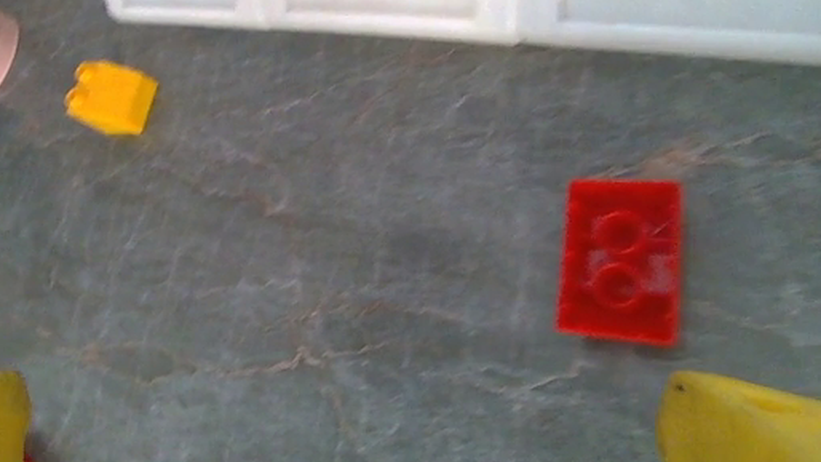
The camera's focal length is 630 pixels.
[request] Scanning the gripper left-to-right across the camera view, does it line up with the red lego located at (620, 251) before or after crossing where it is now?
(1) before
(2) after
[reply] 2
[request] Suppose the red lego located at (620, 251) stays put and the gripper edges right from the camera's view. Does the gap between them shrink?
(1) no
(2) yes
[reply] 2
